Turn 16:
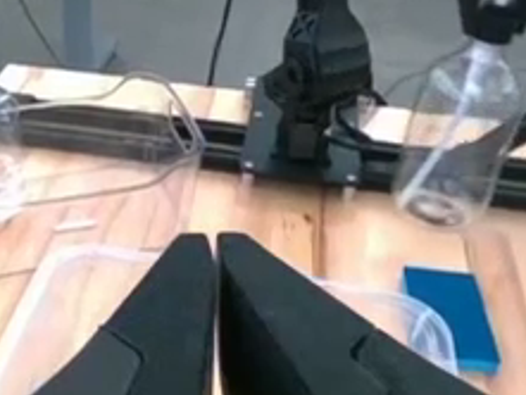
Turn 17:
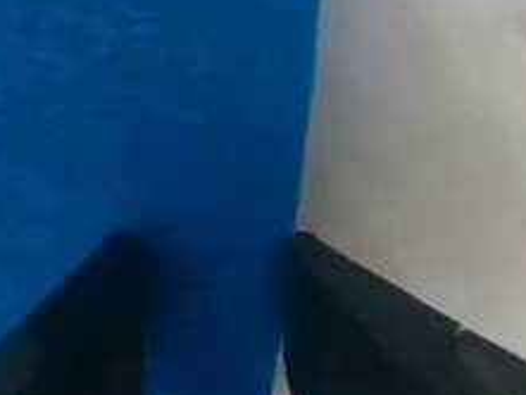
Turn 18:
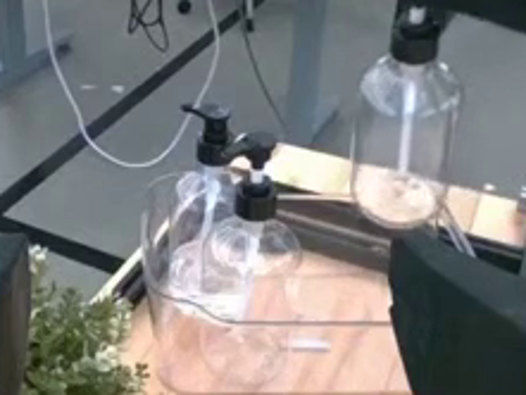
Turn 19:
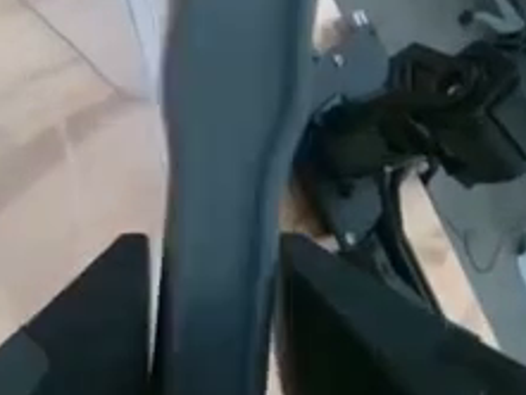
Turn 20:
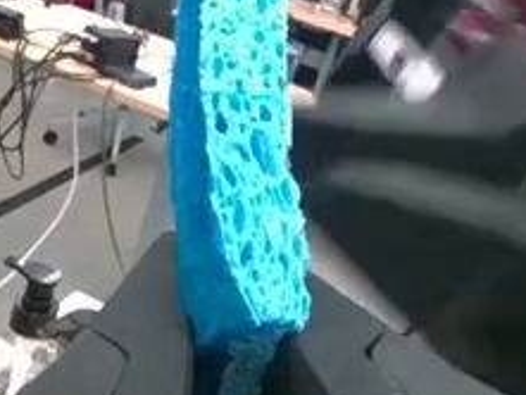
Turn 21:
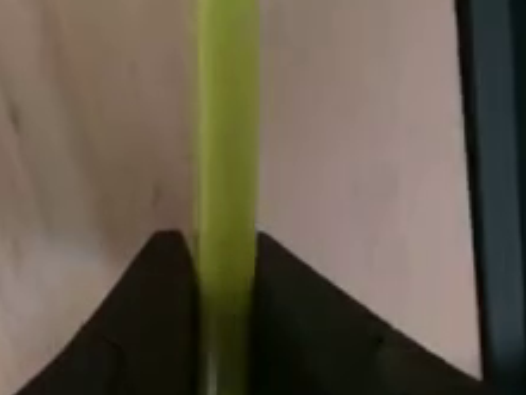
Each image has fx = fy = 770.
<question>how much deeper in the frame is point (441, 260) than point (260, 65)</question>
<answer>Roughly 2.7 centimetres.</answer>
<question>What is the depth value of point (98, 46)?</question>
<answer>Roughly 9.7 centimetres.</answer>
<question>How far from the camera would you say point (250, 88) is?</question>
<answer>Roughly 10.3 centimetres.</answer>
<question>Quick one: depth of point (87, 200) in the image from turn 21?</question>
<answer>Roughly 10.6 centimetres.</answer>
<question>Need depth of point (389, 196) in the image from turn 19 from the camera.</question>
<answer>Roughly 61.7 centimetres.</answer>
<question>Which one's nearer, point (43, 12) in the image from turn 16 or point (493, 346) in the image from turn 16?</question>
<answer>Point (493, 346) in the image from turn 16.</answer>
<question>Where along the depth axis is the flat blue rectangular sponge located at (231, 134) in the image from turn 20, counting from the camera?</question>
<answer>Roughly 8.6 centimetres.</answer>
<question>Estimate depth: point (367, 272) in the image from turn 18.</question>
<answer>Roughly 76.1 centimetres.</answer>
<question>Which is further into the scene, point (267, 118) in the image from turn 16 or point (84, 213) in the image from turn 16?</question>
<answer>Point (267, 118) in the image from turn 16.</answer>
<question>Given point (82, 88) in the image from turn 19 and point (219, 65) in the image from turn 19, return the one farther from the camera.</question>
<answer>Point (82, 88) in the image from turn 19.</answer>
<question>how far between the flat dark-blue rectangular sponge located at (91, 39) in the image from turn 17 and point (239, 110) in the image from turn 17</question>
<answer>Roughly 2.2 centimetres.</answer>
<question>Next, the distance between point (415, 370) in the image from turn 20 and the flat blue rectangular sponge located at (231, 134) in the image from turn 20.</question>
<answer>Roughly 3.1 centimetres.</answer>
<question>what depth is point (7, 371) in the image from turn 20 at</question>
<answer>Roughly 48.8 centimetres.</answer>
